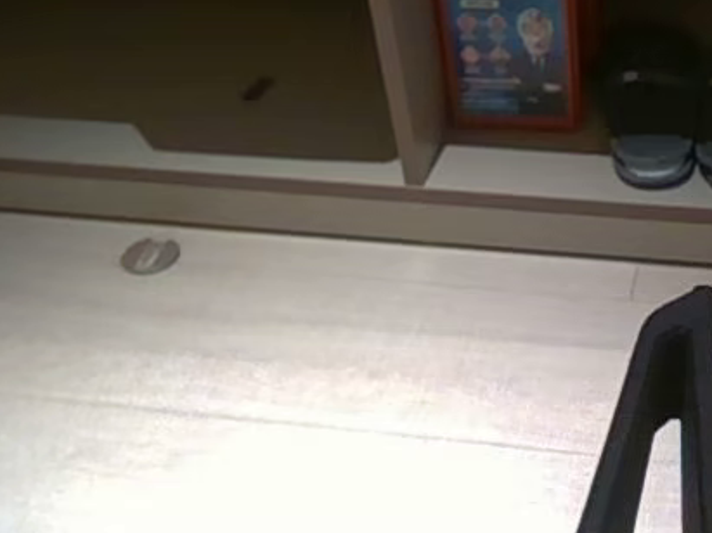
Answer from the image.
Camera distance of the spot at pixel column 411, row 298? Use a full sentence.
The z-distance from the camera to the spot at pixel column 411, row 298 is 1128 millimetres.
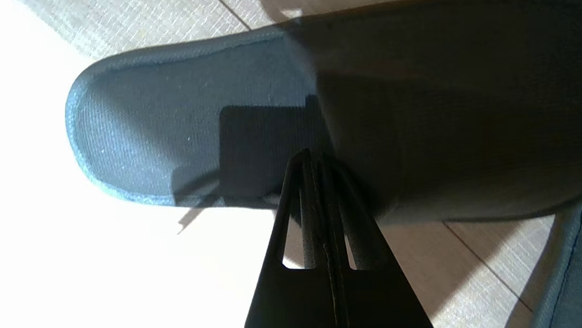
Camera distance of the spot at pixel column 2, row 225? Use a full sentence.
The z-distance from the camera to the spot at pixel column 2, row 225 is 202 millimetres.
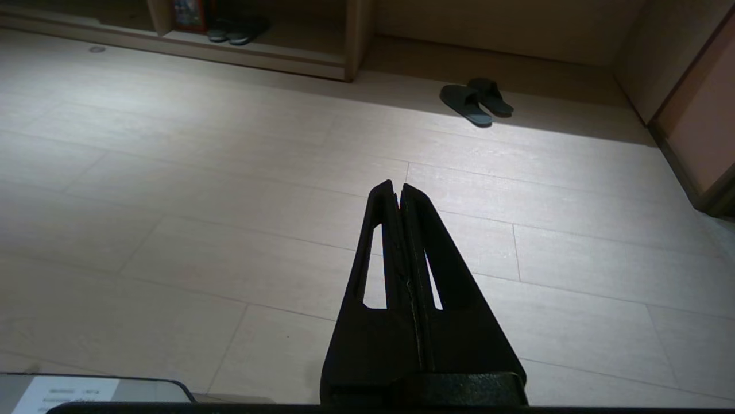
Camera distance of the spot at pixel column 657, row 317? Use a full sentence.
The z-distance from the camera to the spot at pixel column 657, row 317 is 858 millimetres.
